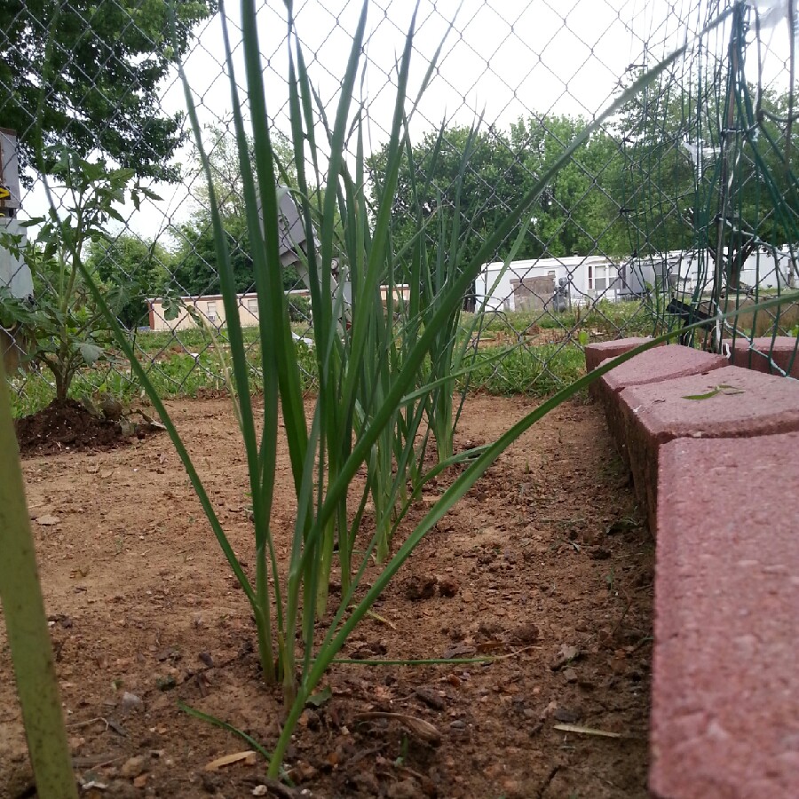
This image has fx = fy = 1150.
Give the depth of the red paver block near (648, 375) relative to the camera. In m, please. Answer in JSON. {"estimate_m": 1.75}
